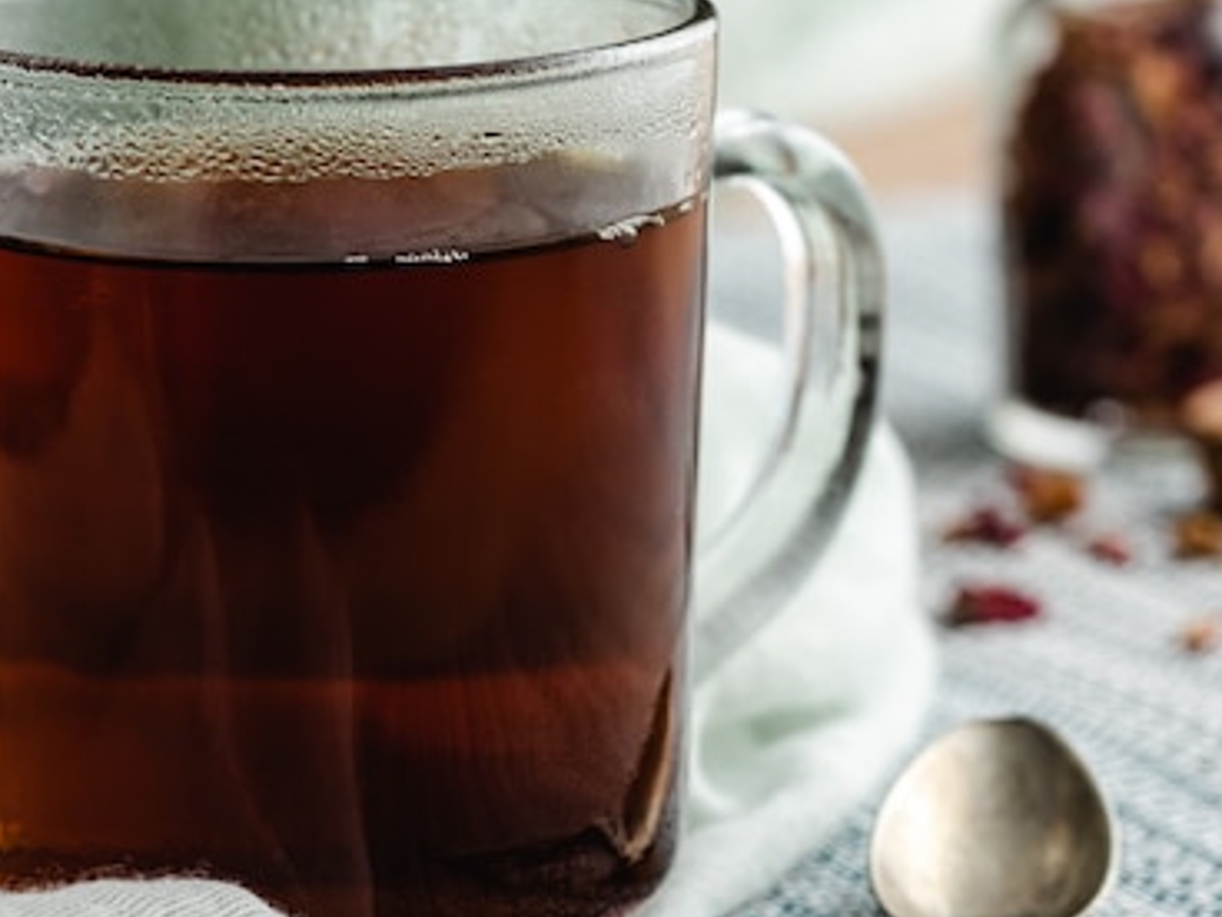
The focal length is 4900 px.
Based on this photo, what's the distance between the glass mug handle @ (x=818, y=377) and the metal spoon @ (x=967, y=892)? 5.5 cm.
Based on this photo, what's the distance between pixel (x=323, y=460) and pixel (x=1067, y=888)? 10.0 cm.
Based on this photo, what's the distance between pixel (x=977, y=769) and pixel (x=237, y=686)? 9.7 cm.
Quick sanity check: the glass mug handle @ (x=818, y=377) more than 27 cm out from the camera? Yes.
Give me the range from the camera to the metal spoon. 49.7 cm.
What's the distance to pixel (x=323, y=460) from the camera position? 44.8 cm.
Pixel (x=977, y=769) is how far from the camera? 51.5 cm.
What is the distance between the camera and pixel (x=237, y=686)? 45.1 cm.
